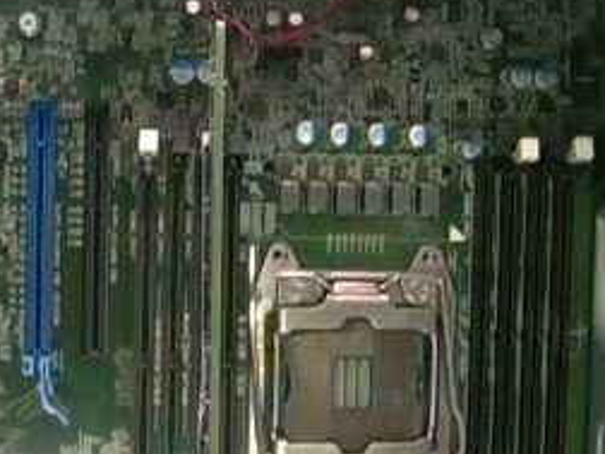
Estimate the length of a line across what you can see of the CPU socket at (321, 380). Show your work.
Real size ~ 7.6 cm
Edge pixels: (250, 380), (452, 380)
Size in the image = 452 - 250 = 202 px
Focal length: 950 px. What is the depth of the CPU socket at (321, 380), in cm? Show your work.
Distance = focal length * real size / size in the image = 950 * 7.6 / 202 = 35.7 cm
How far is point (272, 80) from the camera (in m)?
0.347
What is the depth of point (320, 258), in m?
0.349
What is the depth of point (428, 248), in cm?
35.1
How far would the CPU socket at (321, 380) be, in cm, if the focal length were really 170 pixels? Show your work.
Distance = focal length * real size / size in the image = 170 * 7.6 / 202 = 6.4 cm
